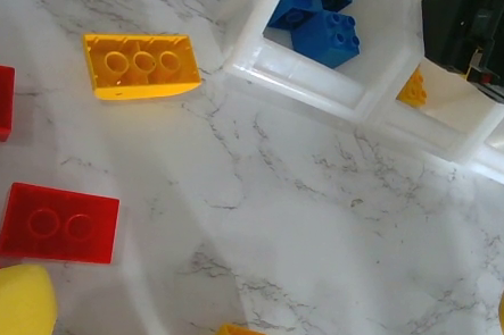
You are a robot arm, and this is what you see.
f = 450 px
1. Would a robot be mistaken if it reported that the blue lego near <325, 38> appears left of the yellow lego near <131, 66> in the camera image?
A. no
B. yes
B.
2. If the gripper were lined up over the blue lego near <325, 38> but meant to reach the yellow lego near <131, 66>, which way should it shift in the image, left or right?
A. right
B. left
B.
